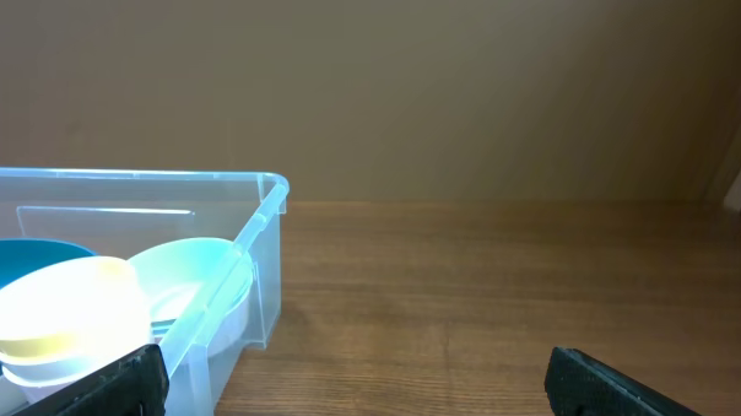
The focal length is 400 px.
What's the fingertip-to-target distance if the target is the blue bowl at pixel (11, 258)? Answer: 17.7 inches
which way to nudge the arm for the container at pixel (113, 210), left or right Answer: left
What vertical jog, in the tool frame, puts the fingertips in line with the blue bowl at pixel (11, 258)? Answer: down 4.8 inches
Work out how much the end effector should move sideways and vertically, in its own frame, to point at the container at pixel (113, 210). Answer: left 9.9 inches and down 3.2 inches
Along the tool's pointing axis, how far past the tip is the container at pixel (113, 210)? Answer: 11.2 inches
